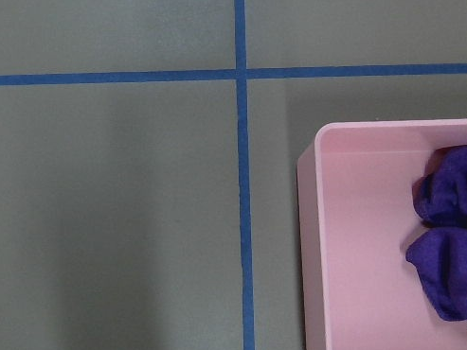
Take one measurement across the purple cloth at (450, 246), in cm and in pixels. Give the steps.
Real span ≈ 15.3 cm
Edges: (450, 147), (450, 321)
Apparent span = 321 − 147 = 174 px
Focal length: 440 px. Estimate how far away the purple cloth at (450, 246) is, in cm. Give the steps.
Depth = focal length × real span ÷ apparent span = 440 × 15.3 ÷ 174 = 38.7 cm
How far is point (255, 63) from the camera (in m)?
0.422
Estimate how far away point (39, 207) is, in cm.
41.2
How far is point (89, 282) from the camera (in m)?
0.405
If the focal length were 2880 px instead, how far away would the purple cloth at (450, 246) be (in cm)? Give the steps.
Depth = focal length × real span ÷ apparent span = 2880 × 15.3 ÷ 174 = 253.2 cm
